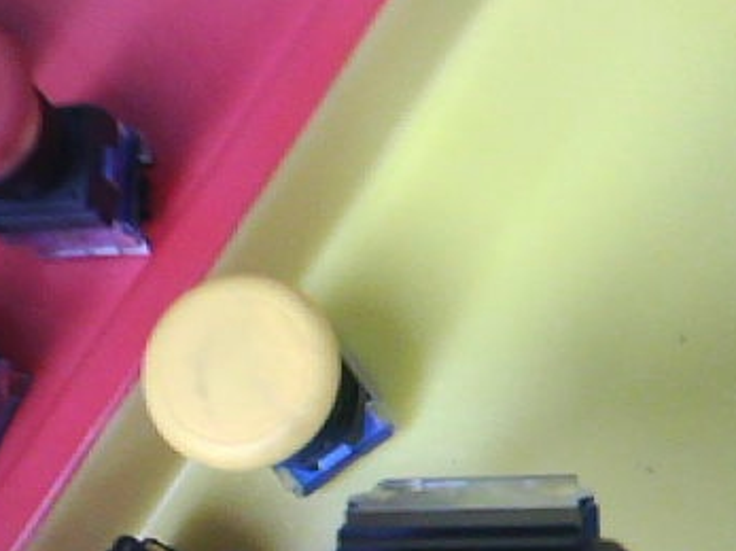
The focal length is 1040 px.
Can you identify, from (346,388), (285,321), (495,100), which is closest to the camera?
(285,321)

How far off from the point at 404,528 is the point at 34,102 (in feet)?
0.51

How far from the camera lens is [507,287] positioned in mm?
270

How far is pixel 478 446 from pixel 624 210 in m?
0.07

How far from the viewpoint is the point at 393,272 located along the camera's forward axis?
276 mm

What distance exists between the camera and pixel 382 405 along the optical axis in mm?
258

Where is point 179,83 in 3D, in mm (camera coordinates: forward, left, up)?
(298, 52, 53)

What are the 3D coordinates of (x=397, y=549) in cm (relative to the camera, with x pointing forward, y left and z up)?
(10.8, -0.3, -2.9)

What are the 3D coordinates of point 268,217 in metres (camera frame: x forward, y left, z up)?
(0.262, 0.025, 0.014)

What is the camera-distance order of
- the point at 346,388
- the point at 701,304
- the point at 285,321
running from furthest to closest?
the point at 701,304 → the point at 346,388 → the point at 285,321

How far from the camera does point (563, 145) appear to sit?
10.92 inches

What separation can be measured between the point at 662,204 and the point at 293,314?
11.6 cm

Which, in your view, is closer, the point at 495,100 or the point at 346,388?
the point at 346,388

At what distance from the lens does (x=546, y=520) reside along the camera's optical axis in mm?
110

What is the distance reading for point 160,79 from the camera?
299mm

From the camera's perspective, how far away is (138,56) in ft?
0.99

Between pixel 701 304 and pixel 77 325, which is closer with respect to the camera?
pixel 701 304

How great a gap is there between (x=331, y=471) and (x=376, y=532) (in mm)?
136

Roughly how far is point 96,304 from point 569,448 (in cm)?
13.2

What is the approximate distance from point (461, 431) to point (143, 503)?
84 mm

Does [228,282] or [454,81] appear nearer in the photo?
[228,282]

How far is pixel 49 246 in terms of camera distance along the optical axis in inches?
10.96

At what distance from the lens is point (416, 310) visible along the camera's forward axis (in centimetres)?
27.3
